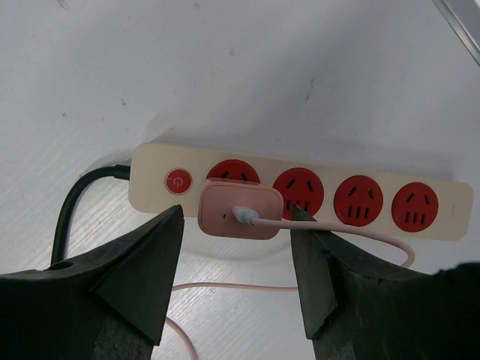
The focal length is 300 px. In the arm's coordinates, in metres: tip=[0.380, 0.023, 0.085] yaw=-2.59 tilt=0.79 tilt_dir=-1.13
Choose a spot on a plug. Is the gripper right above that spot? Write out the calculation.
Plug: pixel (222, 194)
Going straight down, the gripper lands at: (235, 215)
Gap right in the image ≈ -0.006 m
Gap up in the image ≈ 0.011 m
Image right, in the arm's axes = (cos(yaw), sin(yaw)) = (cos(-2.59), sin(-2.59)) = (-0.852, -0.524)
Image up, in the arm's axes = (-sin(yaw), cos(yaw)) = (0.524, -0.852)
Move = gap right × image right + gap up × image up = -0.006 × (-0.852, -0.524) + 0.011 × (0.524, -0.852) = (0.011, -0.006) m
Target = tip + move = (0.380, 0.023) + (0.011, -0.006) = (0.391, 0.017) m
Length of the move = √(0.011² + (-0.006)²) = 0.013 m
Lined up (within 0.02 m)? 0.013 < 0.02, so yes
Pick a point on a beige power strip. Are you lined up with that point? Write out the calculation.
Beige power strip: pixel (162, 166)
Going straight down, the gripper lands at: (235, 215)
Gap right in the image ≈ -0.044 m
Gap up in the image ≈ 0.022 m
Image right, in the arm's axes = (cos(yaw), sin(yaw)) = (cos(-2.59), sin(-2.59)) = (-0.852, -0.524)
Image up, in the arm's axes = (-sin(yaw), cos(yaw)) = (0.524, -0.852)
Move = gap right × image right + gap up × image up = -0.044 × (-0.852, -0.524) + 0.022 × (0.524, -0.852) = (0.049, 0.004) m
Target = tip + move = (0.380, 0.023) + (0.049, 0.004) = (0.429, 0.027) m
Length of the move = √(0.049² + 0.004²) = 0.049 m
Lined up (within 0.02 m)? 0.049 ≥ 0.02, so no
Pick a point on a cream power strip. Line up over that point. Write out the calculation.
Cream power strip: pixel (388, 202)
Going straight down, the gripper lands at: (235, 215)
Gap right in the image ≈ 0.115 m
Gap up in the image ≈ -0.005 m, after correcting for the viewing angle (in raw pixels, the point is above the landing spot)
Image right, in the arm's axes = (cos(yaw), sin(yaw)) = (cos(-2.59), sin(-2.59)) = (-0.852, -0.524)
Image up, in the arm's axes = (-sin(yaw), cos(yaw)) = (0.524, -0.852)
Move = gap right × image right + gap up × image up = 0.115 × (-0.852, -0.524) + (-0.005) × (0.524, -0.852) = (-0.101, -0.056) m
Target = tip + move = (0.380, 0.023) + (-0.101, -0.056) = (0.279, -0.033) m
Length of the move = √((-0.101)² + (-0.056)²) = 0.115 m
Lined up to begin with (within 0.02 m)? 0.115 ≥ 0.02, so no
